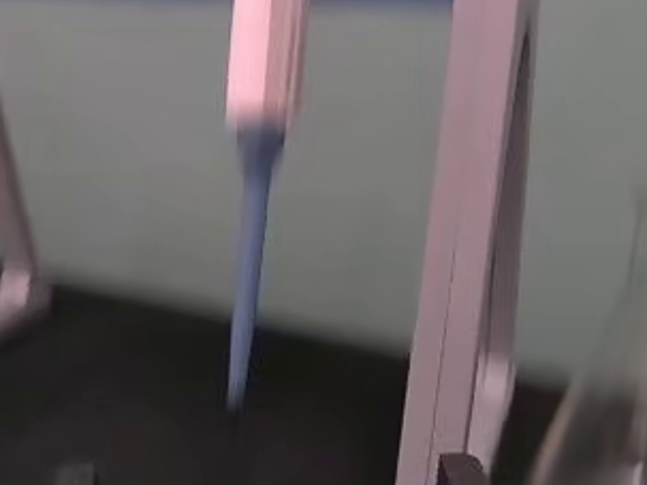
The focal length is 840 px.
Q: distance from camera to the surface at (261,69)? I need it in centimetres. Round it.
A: 27
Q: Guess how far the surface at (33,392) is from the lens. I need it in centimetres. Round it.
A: 42
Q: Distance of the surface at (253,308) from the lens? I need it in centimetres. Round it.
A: 30
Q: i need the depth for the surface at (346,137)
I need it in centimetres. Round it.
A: 75
